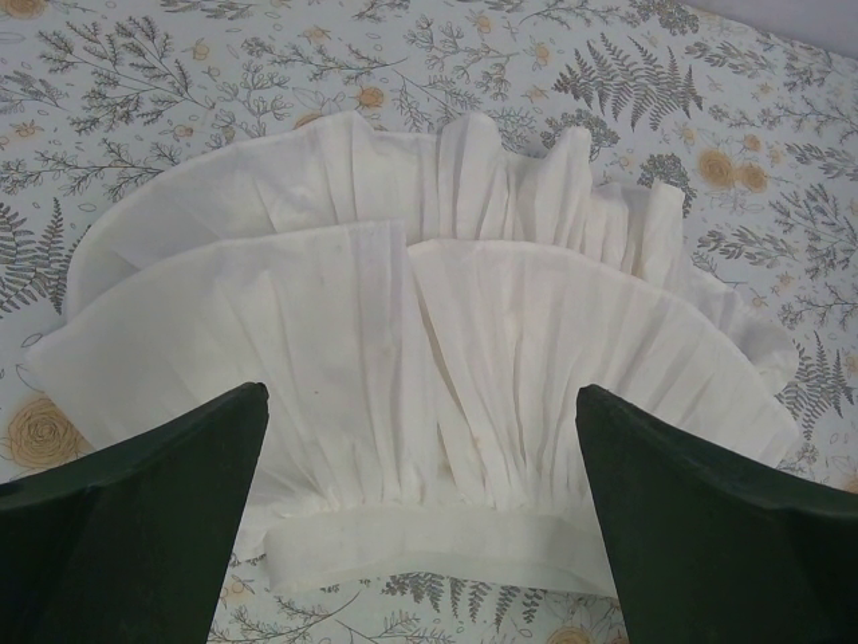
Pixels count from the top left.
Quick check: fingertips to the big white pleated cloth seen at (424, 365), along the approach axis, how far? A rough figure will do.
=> ~11 centimeters
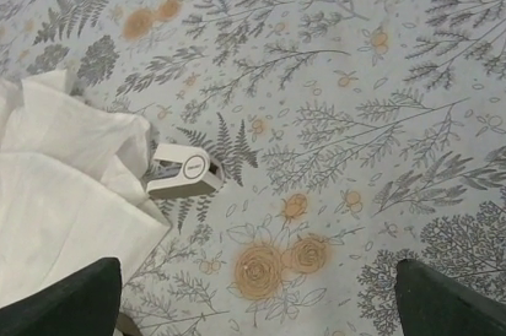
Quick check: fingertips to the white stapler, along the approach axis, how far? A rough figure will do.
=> ~19 centimeters
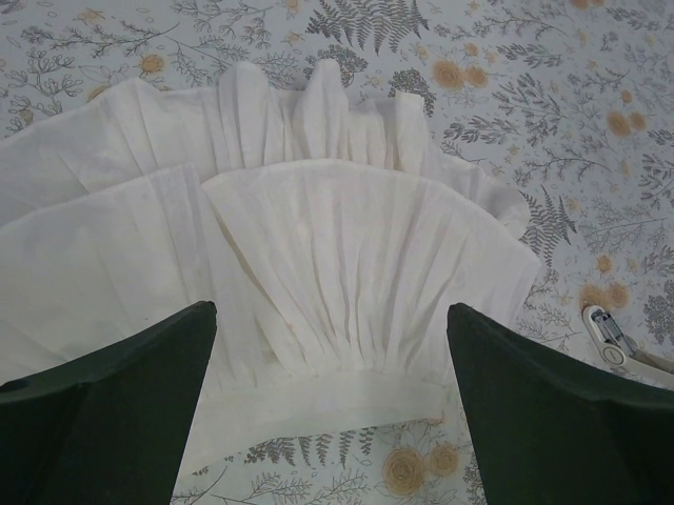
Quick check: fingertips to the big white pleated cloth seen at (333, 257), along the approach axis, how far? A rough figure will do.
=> ~14 centimeters
